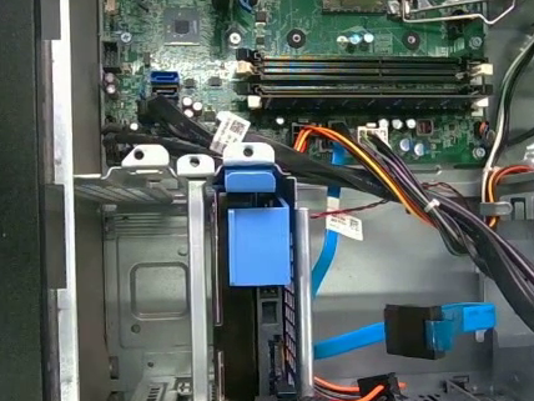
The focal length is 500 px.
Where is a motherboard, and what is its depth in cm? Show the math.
Position in the image: (268, 23)
Opposite edges: (101, 44), (483, 44)
Span in the image = 483 − 101 = 382 px
Actual span ≈ 24.5 cm
Distance from the camera = focal length × actual span / span in the image = 500 × 24.5 / 382 = 32.1 cm
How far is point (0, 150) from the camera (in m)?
0.144
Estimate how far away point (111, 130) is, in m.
0.290
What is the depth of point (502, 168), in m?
0.305
